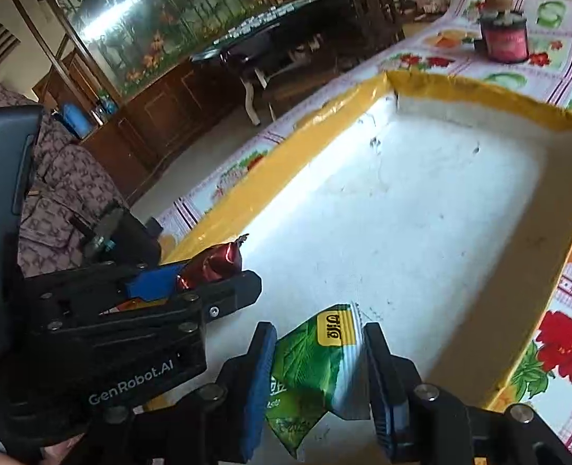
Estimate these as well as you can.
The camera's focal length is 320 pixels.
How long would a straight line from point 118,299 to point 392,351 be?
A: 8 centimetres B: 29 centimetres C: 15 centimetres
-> C
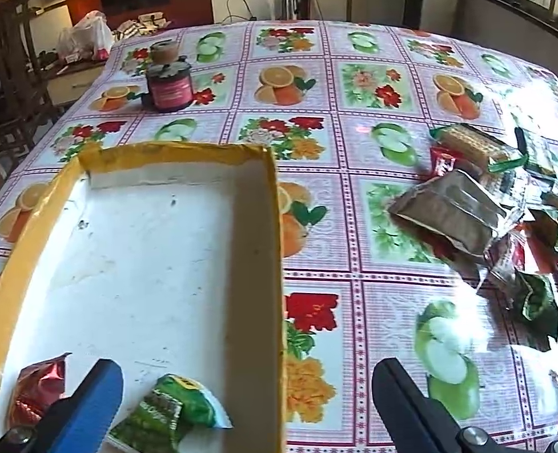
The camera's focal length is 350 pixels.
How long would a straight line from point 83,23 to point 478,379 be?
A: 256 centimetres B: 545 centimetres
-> A
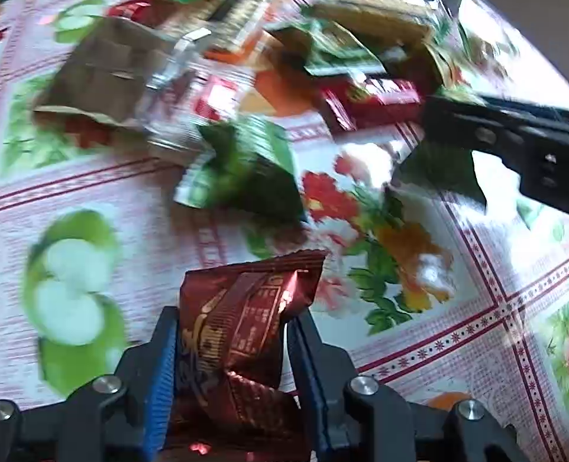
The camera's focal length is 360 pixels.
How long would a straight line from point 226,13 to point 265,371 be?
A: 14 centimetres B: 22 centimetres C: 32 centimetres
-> B
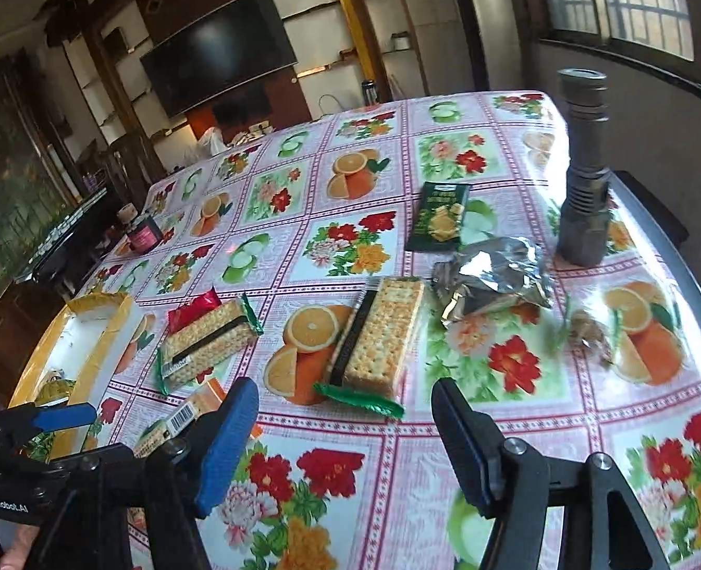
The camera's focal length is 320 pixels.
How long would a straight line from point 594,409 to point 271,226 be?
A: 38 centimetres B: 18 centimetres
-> A
